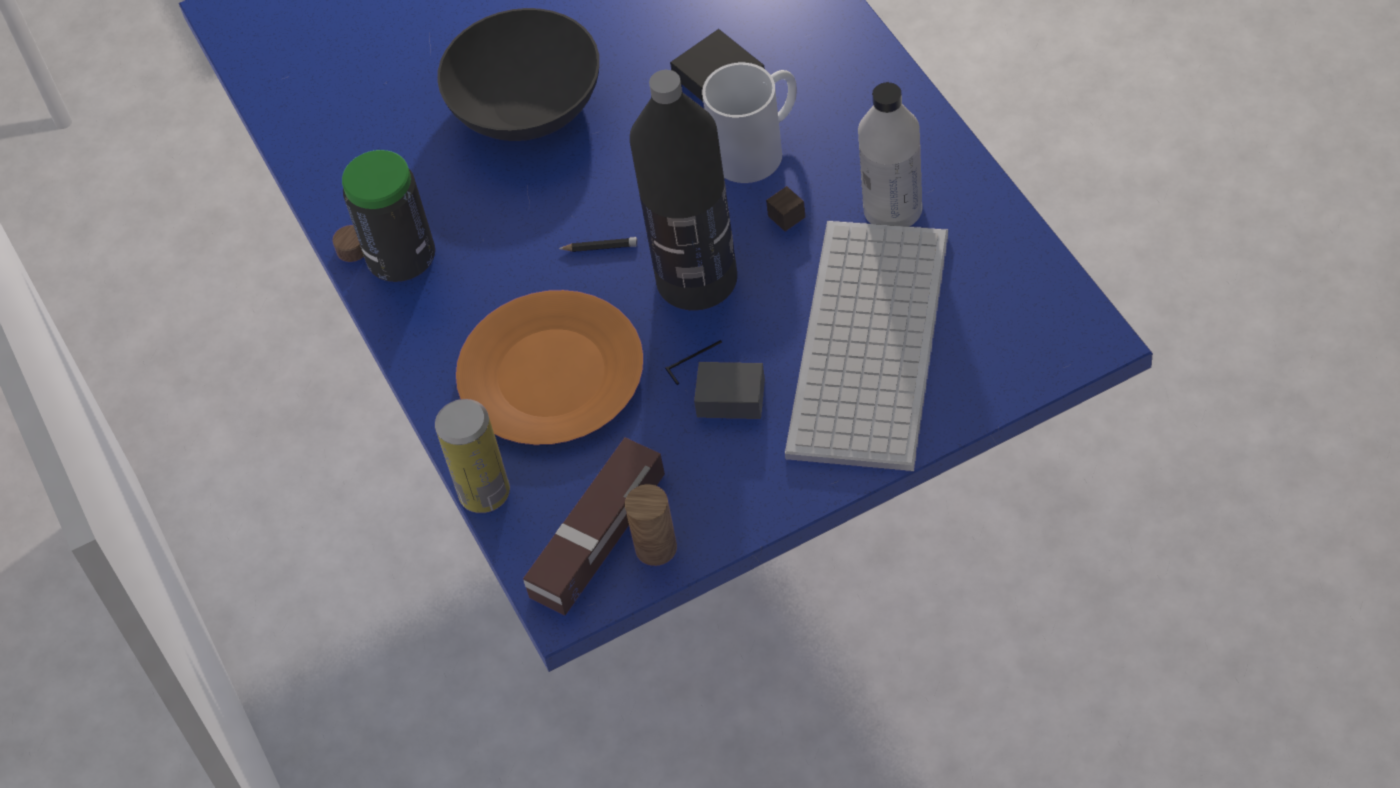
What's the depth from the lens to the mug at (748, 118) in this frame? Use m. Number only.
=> 2.55
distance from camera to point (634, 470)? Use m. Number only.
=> 2.38
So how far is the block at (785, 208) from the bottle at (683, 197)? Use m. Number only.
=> 0.21
